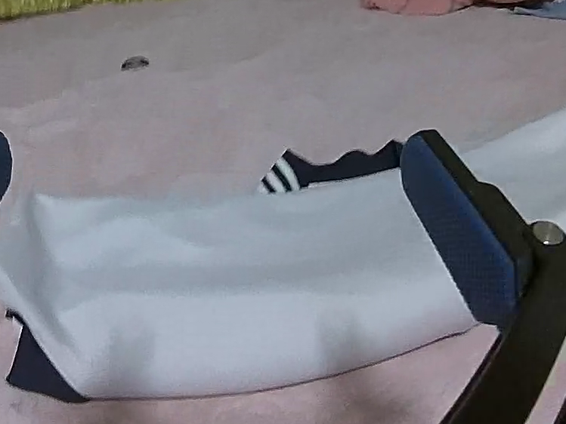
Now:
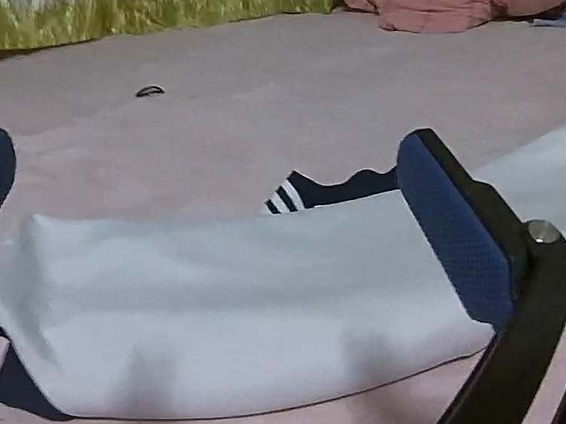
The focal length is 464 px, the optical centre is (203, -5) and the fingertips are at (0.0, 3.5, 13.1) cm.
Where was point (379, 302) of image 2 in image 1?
[376, 283]
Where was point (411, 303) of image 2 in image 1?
[406, 283]
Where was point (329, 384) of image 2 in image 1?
[331, 361]
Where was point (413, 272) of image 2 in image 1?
[407, 253]
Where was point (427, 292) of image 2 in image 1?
[421, 272]
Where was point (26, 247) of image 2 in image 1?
[32, 229]
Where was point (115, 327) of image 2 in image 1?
[126, 308]
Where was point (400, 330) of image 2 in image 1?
[396, 308]
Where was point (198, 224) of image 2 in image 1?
[199, 203]
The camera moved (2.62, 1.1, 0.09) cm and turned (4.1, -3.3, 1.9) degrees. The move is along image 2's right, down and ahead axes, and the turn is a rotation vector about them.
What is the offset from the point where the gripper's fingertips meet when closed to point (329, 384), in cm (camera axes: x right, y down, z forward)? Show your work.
Match in image 1: (331, 361)
Lens distortion: too large to triangulate
Depth ≈ 18.4 cm
Right of the camera ≈ 7.1 cm
Down from the camera ≈ 21.8 cm
Offset = (right, down, depth) − fingertips = (7.1, 21.8, 18.4) − (0.0, 3.5, 13.1) = (7.1, 18.3, 5.3) cm
Is that point where the fingertips would close? no
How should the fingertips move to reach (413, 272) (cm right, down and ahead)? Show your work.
Match in image 1: (407, 253)
Lens distortion: large, but it mostly cancels out here
Without the rotation = (407, 253) rotated by (-4.1, 3.3, -1.9) degrees = (460, 299)
Shift in x = 460 − 413 = 47 px
Pixels from centre = 460 − 203 = 257 px
Depth = (focal length × move right − pixels from centre × move ahead) / shift = (464 × 2.62 − 257 × 0.09) / 47 = (1215.68 − 23.13) / 47 = 1192.55 / 47 = 25.4 cm
Right of the camera ≈ 14.4 cm
Down from the camera ≈ 19.1 cm
Offset = (right, down, depth) − fingertips = (14.4, 19.1, 25.4) − (0.0, 3.5, 13.1) = (14.4, 15.6, 12.3) cm
Is that point where the fingertips would close? no
